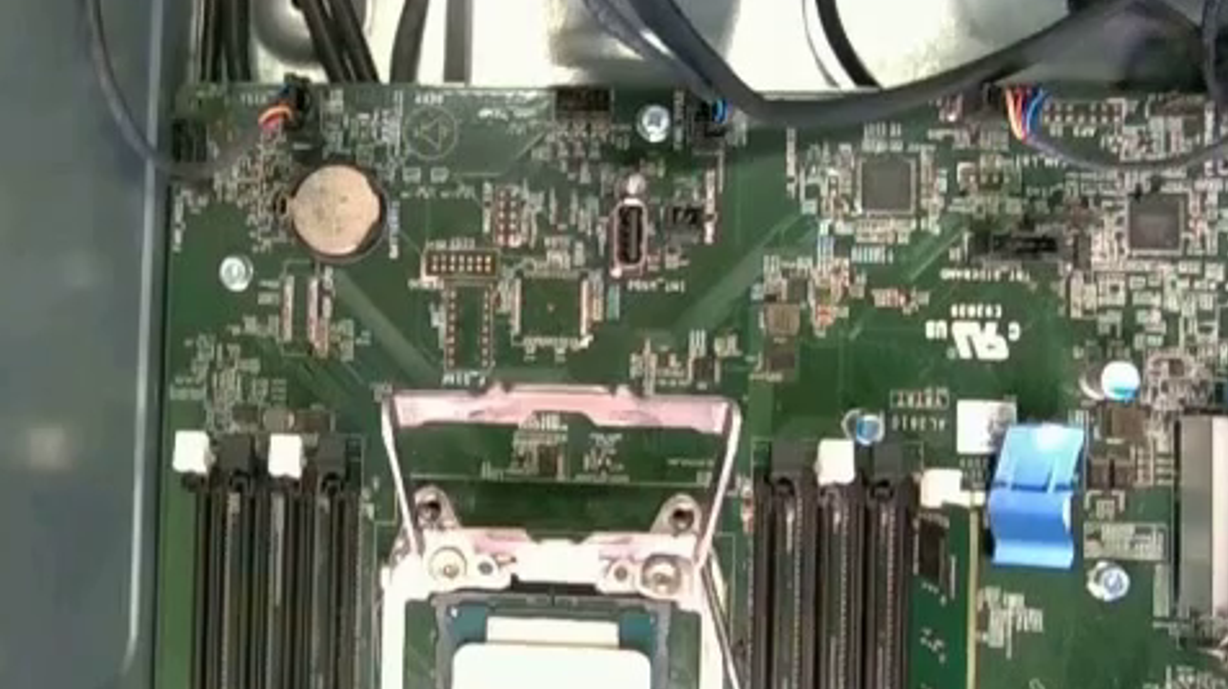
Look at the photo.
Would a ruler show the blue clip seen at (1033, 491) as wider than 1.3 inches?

no

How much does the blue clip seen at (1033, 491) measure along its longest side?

1.2 inches

